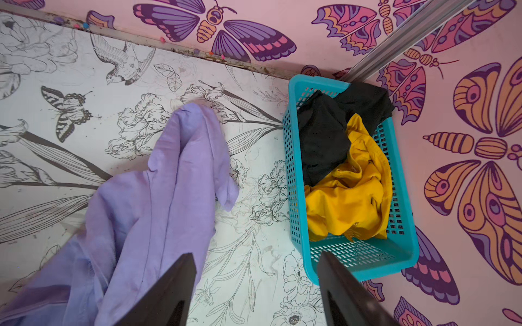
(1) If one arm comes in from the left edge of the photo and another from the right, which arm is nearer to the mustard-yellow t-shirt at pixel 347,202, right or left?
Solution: right
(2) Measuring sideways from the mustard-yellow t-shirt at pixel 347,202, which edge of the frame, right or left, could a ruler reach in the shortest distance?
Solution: right
